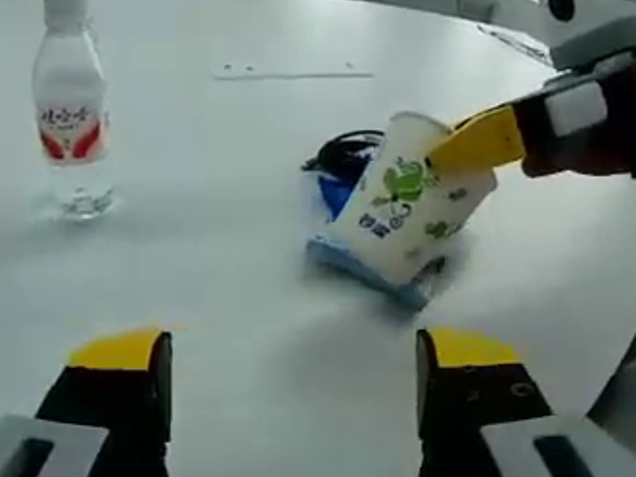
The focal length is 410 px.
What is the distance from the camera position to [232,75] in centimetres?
52.5

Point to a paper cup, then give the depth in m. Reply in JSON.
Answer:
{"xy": [416, 204], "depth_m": 0.199}

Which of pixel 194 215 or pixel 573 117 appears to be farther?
pixel 194 215

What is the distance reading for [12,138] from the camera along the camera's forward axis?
321 mm

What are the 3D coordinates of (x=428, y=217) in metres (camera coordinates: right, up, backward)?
(0.056, 0.009, -0.201)

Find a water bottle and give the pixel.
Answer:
(71,108)

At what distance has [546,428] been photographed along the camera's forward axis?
6.0 centimetres

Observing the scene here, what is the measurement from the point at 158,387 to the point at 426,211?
153 millimetres

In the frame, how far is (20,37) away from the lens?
48.7cm

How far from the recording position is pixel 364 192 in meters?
0.210

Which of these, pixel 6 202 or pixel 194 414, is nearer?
pixel 194 414

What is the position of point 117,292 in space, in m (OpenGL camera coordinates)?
(-0.134, -0.042, -0.251)

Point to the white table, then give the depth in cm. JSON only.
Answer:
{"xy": [246, 276], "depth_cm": 29.2}

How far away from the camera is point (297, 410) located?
22.8cm

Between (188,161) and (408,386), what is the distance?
0.907ft

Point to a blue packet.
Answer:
[345,257]

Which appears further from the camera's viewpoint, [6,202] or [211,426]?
[6,202]

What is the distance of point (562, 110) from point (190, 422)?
0.833 ft

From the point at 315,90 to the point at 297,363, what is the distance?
1.348ft

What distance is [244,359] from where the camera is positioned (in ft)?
0.802

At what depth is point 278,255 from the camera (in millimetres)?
314
